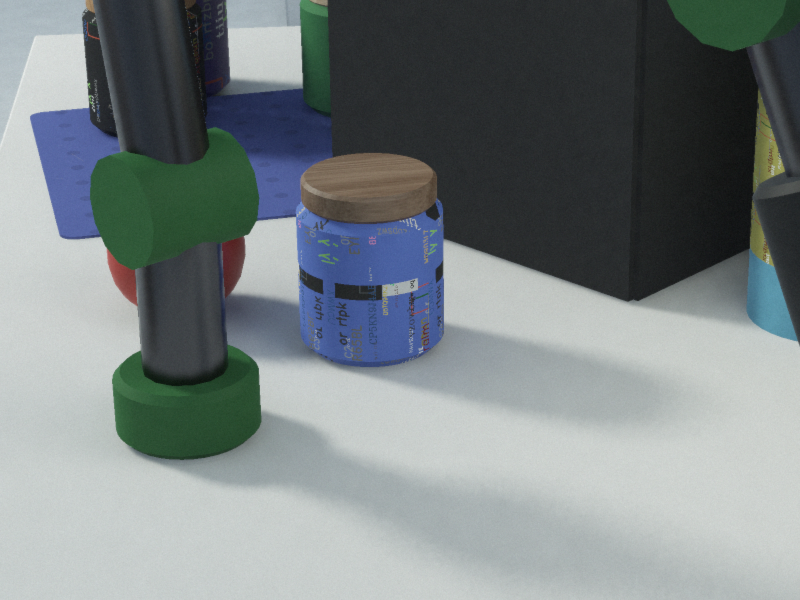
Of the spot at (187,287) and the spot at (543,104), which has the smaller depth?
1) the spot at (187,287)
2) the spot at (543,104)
1

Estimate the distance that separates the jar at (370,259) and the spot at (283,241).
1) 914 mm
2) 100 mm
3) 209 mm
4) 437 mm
3

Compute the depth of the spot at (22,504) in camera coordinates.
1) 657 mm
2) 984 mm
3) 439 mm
2

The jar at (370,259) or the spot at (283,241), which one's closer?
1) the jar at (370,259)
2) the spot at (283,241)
1

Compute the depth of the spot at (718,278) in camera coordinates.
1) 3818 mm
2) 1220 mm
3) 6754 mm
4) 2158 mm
2

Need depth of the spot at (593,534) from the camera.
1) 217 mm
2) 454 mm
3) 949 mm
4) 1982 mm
3

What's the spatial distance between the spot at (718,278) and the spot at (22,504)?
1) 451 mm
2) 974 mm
1

